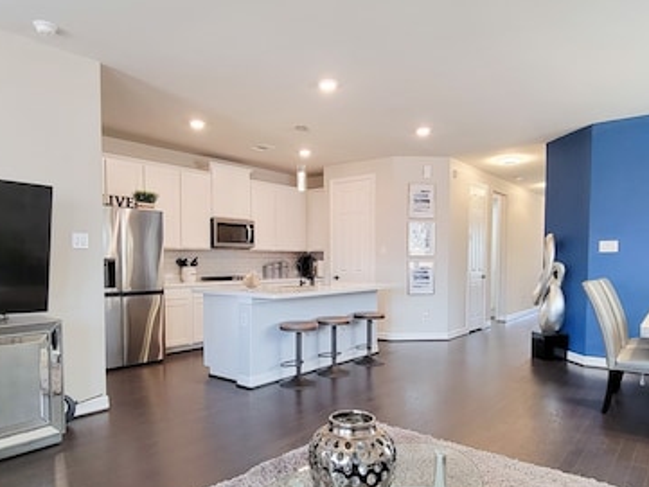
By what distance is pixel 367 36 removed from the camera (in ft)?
10.4

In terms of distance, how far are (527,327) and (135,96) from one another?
23.9ft

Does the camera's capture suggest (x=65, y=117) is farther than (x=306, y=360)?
No

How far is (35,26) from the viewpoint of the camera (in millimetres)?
2984

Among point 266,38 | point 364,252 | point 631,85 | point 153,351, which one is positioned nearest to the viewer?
point 266,38

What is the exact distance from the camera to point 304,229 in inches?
312

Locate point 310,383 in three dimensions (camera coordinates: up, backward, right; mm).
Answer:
(-1367, -4348, -142)

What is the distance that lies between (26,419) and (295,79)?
10.2ft

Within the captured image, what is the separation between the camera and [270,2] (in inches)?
108

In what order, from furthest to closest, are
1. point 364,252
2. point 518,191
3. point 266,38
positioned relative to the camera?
point 518,191
point 364,252
point 266,38

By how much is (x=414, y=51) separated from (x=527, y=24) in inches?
28.8

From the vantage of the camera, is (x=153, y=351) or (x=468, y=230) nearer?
(x=153, y=351)

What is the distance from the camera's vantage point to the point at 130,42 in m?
3.22

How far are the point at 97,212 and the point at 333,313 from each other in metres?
2.70

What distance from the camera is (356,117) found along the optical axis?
494 cm

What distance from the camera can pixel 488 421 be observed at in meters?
3.32

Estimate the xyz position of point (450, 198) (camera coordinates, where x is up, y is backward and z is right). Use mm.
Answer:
(627, -6866, 1840)

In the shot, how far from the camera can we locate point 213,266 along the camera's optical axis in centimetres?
680

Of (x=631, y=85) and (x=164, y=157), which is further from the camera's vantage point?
(x=164, y=157)

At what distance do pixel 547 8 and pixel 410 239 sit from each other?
4.17 meters

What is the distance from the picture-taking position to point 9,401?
2687 millimetres

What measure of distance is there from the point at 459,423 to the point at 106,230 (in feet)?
13.2

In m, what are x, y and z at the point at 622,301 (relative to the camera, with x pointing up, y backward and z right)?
(-0.64, -5.01, 3.23)
